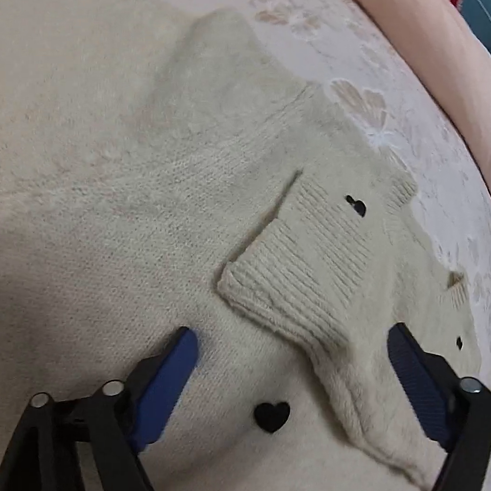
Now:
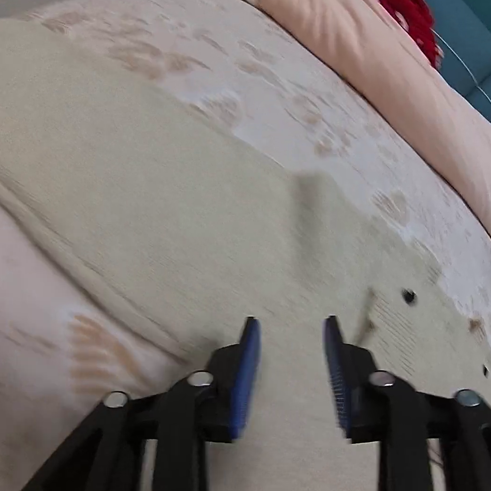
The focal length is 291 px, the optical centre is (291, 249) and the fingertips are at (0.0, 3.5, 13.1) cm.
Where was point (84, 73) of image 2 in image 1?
out of view
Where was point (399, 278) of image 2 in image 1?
[346, 176]
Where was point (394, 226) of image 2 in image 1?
[359, 122]
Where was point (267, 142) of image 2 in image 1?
out of view
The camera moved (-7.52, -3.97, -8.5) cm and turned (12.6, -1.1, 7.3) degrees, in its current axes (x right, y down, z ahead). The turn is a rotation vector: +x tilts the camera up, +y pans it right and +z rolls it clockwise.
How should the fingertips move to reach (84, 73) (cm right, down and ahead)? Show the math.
Same point in image 1: out of view, so can't triangulate
Depth ~ 15.8 cm
Right of the camera ~ -16.9 cm
Down from the camera ~ -14.3 cm
From the fingertips = (right, down, depth) - fingertips = (-16.9, -14.3, 15.8) - (0.0, 3.5, 13.1) = (-16.9, -17.8, 2.7) cm
If I closed now, would that point be between the fingertips? no
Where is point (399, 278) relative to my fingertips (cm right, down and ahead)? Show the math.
Same point in image 1: (346, 176)
Lens distortion: too large to triangulate
Depth ~ 29.9 cm
Right of the camera ~ 11.7 cm
Down from the camera ~ 3.2 cm
From the fingertips = (right, down, depth) - fingertips = (11.7, 3.2, 29.9) - (0.0, 3.5, 13.1) = (11.7, -0.3, 16.8) cm
If I closed now, would that point be between the fingertips? no
